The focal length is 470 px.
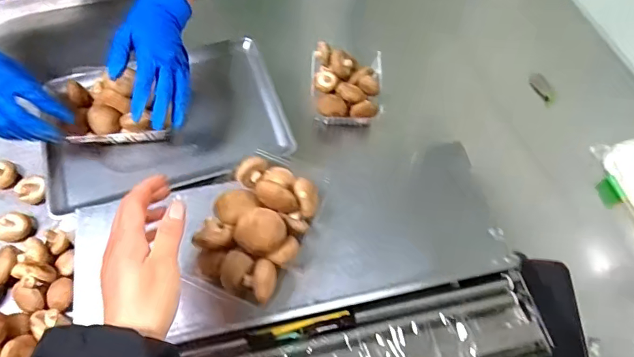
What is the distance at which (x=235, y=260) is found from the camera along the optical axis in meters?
0.482

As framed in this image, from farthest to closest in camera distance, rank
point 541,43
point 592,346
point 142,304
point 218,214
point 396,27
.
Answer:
point 396,27, point 541,43, point 592,346, point 218,214, point 142,304

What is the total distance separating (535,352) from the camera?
50.1 cm

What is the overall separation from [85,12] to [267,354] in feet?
2.735

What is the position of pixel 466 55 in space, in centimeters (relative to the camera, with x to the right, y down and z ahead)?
(35.3, -29.0, 110.4)

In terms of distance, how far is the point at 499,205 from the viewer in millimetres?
1106

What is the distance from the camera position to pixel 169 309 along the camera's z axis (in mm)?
364

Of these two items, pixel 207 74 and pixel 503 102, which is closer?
pixel 207 74

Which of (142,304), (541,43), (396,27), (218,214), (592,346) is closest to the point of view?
(142,304)

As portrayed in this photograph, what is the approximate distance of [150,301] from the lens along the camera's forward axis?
349mm

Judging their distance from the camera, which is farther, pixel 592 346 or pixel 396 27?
pixel 396 27

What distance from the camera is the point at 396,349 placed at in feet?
1.592

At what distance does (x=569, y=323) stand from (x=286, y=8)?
33.75 inches

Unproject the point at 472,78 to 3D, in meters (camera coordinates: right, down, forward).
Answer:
(0.368, -0.236, 1.107)

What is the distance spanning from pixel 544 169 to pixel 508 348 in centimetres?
64.3

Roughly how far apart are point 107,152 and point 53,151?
0.070 metres

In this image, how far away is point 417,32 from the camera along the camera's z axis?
111.5cm

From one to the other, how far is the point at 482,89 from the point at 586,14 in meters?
0.256

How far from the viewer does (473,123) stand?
1.126 metres

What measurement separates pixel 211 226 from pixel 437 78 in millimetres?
834

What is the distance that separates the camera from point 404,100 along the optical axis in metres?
1.163

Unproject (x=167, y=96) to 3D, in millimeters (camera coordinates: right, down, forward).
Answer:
(-187, -102, 585)

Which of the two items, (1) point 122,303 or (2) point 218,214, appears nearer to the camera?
(1) point 122,303
